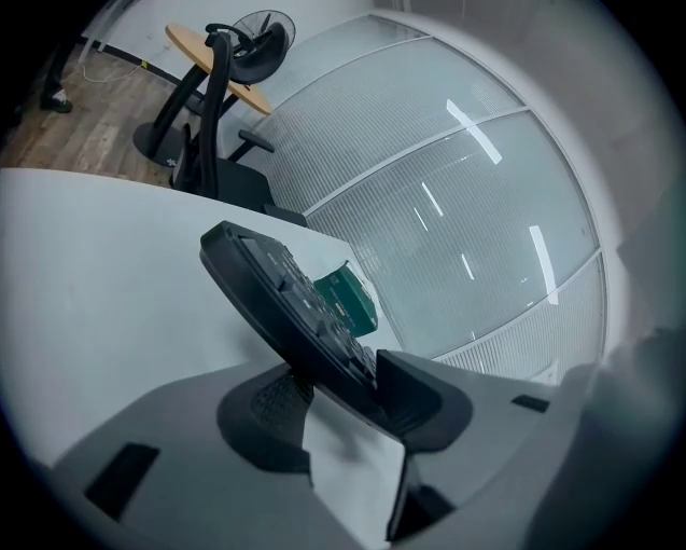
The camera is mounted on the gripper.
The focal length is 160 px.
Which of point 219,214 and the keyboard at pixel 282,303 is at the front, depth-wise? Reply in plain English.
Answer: Measured from the camera, the closer of point 219,214 and the keyboard at pixel 282,303 is the keyboard at pixel 282,303.
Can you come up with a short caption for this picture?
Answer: Gripper holding a keyboard over a desk
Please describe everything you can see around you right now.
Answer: My gripper is holding a black keyboard above a white table, with a green box behind it. Beyond the table are a black office chair, a small round table with a wooden top and a black fan. A ribbed glass partition reflects the lights, and someone's leg and shoe are visible on the wood-look floor.
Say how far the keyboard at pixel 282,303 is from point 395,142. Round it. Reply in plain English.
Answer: The actual distance between the keyboard at pixel 282,303 and point 395,142 is close to 103 cm.
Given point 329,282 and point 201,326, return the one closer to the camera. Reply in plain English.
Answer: Weighing point 329,282 against point 201,326 for camera distance, the nearer is point 201,326.
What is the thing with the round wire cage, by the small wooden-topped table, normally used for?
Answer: Blowing air to cool people
